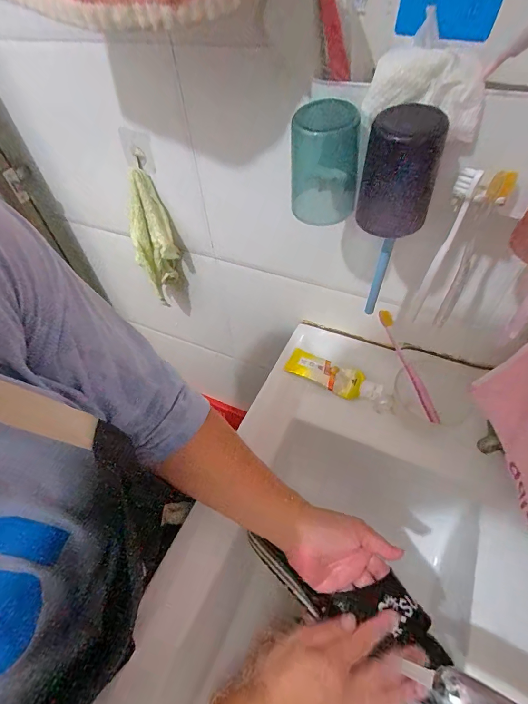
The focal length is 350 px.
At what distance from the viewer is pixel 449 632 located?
431 millimetres

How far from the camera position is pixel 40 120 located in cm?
58.9

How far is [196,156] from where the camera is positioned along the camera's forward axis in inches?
19.86

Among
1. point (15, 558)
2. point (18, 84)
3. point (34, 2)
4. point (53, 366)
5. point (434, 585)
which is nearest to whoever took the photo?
point (15, 558)

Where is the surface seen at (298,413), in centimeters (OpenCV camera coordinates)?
(5.5, 9.9, 55.5)

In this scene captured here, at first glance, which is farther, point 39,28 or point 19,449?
point 39,28

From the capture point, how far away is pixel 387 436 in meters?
0.52

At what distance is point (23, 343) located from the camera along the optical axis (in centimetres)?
21.3

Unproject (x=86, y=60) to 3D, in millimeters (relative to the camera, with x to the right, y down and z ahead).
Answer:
(-247, -405, 480)

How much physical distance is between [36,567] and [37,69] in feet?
2.22

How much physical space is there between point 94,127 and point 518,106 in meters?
0.57

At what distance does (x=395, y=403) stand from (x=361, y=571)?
0.23 metres

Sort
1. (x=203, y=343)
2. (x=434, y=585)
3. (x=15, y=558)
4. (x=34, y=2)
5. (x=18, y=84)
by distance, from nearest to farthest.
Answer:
(x=15, y=558), (x=34, y=2), (x=434, y=585), (x=18, y=84), (x=203, y=343)

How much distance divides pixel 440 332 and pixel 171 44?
536mm

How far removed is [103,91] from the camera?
0.50 metres

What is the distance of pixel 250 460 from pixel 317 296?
322 mm

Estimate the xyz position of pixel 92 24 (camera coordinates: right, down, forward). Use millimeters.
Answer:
(-137, -263, 278)

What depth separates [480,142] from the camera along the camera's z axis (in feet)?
0.94

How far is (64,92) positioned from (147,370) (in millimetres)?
505

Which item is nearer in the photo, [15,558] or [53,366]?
[15,558]

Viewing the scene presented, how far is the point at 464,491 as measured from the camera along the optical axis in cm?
48.1

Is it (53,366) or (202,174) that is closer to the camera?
(53,366)

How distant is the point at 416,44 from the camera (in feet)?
0.88
